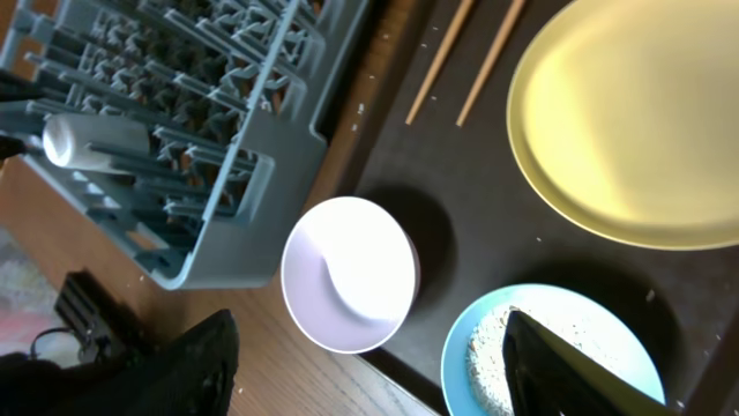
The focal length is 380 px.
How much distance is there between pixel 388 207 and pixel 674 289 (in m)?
0.21

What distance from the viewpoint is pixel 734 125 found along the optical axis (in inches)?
9.00

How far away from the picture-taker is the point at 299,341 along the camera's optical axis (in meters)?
0.36

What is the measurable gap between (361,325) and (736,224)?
0.845ft

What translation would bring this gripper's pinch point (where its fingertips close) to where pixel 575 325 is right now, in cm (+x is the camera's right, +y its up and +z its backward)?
(13.5, -4.2, -14.5)

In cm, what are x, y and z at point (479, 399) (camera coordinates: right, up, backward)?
(8.0, -13.6, -26.3)

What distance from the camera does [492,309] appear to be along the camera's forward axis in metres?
0.25

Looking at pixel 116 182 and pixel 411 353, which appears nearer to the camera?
pixel 411 353

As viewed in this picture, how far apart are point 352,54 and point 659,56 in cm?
24.4

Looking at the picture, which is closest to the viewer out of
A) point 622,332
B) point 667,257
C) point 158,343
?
point 622,332

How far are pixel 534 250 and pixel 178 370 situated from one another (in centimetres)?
25.8

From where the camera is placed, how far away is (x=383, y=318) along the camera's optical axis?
1.017 ft

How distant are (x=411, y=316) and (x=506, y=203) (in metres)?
0.12

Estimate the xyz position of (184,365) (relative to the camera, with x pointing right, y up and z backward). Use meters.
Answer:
(-0.035, -0.031, -0.072)

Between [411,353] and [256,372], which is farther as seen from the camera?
[256,372]

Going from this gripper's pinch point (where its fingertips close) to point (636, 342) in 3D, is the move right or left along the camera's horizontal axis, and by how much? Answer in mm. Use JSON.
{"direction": "right", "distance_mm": 147}

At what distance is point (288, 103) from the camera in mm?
313

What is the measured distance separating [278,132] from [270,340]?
207 mm

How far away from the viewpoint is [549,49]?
0.27 meters

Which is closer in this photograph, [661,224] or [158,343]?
[661,224]

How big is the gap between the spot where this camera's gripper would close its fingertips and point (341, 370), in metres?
0.27

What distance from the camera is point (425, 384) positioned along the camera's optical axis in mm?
298

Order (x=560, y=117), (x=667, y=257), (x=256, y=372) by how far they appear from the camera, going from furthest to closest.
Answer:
(x=256, y=372), (x=560, y=117), (x=667, y=257)

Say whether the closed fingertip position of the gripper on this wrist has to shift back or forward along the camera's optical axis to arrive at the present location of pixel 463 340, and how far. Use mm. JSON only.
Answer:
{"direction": "forward", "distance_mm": 164}

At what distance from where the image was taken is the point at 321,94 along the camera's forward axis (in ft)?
1.09

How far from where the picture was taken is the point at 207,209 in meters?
0.29

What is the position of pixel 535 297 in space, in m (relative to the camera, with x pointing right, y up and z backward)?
(0.107, -0.058, -0.236)
